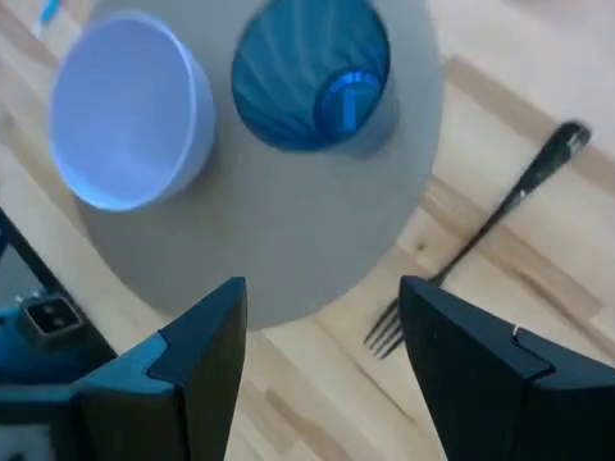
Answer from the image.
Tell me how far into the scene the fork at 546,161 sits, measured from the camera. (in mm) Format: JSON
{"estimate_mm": 279}
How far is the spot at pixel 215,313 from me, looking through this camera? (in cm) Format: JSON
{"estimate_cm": 8.2}
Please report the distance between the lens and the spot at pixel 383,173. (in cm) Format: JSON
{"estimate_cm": 31.6}
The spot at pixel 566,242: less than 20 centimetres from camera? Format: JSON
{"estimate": false}
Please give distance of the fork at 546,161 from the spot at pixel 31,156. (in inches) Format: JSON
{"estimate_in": 19.7}
